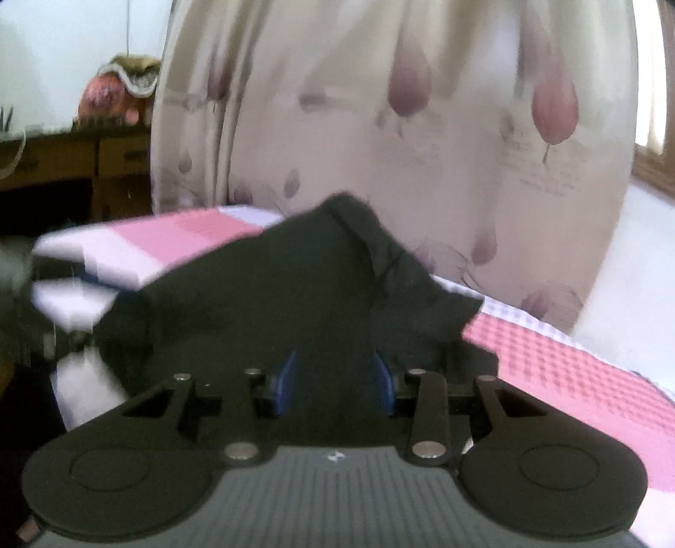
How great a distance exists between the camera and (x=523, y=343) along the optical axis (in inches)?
17.23

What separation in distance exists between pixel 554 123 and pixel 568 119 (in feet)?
0.081

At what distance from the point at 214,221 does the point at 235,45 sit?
1.703 ft

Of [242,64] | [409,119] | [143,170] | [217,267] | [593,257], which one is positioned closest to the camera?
[217,267]

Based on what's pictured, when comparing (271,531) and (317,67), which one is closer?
(271,531)

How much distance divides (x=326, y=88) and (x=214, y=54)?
1.383 feet

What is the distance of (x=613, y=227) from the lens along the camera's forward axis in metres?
0.356

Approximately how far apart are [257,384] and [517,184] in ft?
1.636

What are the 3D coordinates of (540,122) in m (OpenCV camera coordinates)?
(0.303, -0.231, 0.373)

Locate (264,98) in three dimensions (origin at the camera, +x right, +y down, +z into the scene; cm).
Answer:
(-18.3, -43.8, 69.8)

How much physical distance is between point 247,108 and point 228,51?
21.8 centimetres

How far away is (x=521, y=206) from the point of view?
0.446 meters

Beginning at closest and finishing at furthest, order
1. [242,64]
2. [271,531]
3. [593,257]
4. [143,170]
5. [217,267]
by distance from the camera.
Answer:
1. [271,531]
2. [217,267]
3. [593,257]
4. [242,64]
5. [143,170]

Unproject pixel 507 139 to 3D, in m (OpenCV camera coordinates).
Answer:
(0.270, -0.219, 0.430)

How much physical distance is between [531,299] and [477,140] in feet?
0.942

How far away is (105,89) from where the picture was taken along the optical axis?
2.545ft

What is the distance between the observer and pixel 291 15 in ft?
1.906

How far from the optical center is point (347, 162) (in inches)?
25.96

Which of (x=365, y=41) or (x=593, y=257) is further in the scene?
(x=365, y=41)

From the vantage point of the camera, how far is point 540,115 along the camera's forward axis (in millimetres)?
369

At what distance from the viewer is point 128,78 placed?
0.814 m

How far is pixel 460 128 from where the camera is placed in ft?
1.543

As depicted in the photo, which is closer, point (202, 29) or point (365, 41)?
point (365, 41)
